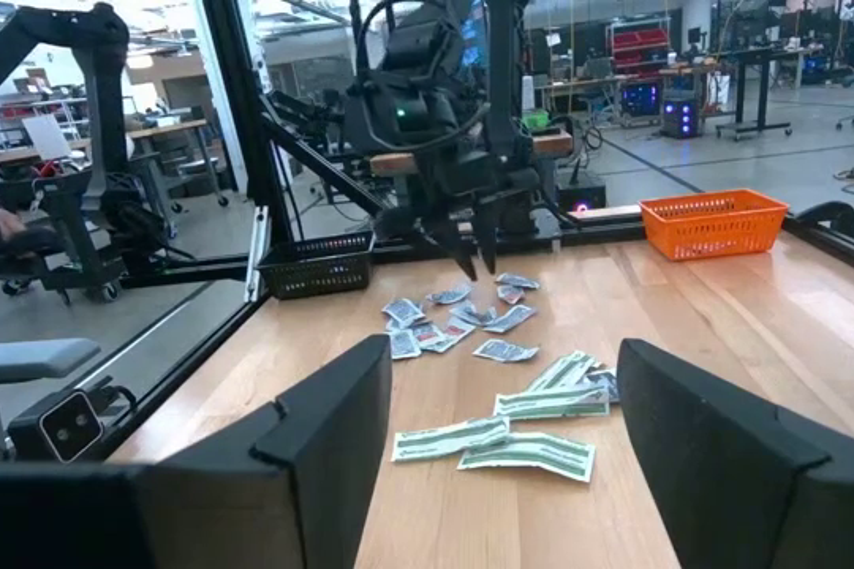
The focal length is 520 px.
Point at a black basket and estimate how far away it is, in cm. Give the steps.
Pixel: (312, 267)
Endpoints: (261, 275), (370, 259)
Size in the image = sqrt((370 - 261)^2 + (275 - 259)^2) = 110 px
True size ≈ 14.5 cm
Distance from the camera = focal length * true size / size in the image = 520 * 14.5 / 110 = 68.5 cm
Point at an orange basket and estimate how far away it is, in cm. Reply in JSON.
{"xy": [717, 223], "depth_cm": 62.7}
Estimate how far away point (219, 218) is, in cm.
359.5
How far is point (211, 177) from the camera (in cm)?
389.6
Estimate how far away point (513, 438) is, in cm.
35.5
